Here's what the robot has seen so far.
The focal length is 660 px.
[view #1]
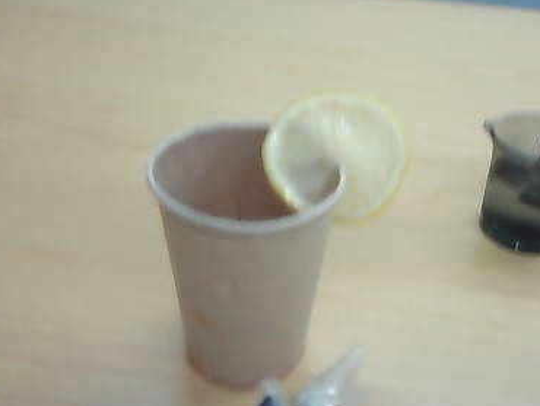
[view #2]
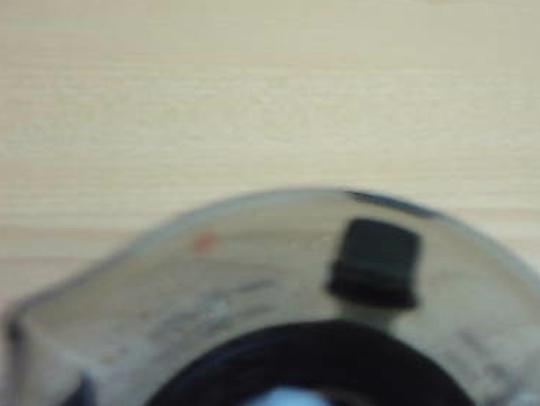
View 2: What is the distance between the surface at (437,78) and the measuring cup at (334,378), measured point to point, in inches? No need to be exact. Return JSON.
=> {"result_in": 4}
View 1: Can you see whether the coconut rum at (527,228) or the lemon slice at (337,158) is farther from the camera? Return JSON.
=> {"result": "coconut rum"}
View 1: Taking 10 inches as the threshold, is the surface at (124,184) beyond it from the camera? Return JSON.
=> {"result": true}
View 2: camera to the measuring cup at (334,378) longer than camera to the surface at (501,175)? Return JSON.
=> {"result": false}
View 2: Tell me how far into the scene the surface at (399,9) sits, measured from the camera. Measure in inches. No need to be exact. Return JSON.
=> {"result_in": 9}
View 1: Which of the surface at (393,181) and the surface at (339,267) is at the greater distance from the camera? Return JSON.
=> {"result": "surface at (339,267)"}
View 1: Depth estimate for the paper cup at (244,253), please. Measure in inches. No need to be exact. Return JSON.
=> {"result_in": 10}
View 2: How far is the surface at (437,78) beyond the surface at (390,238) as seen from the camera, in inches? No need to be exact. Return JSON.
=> {"result_in": 2}
